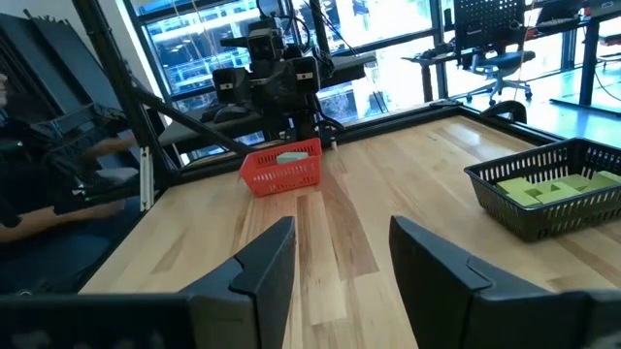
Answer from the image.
<question>Would you say the surface at 158,41 or the surface at 133,222 is farther from the camera?</question>
<answer>the surface at 158,41</answer>
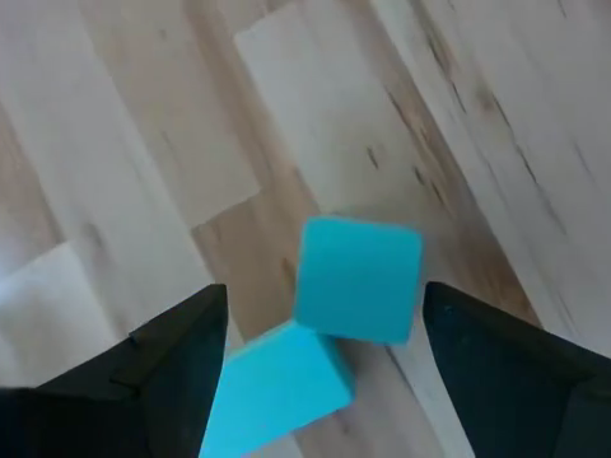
<question>Would you say the surface at 194,350 or the surface at 317,79 is farther from the camera?</question>
<answer>the surface at 317,79</answer>
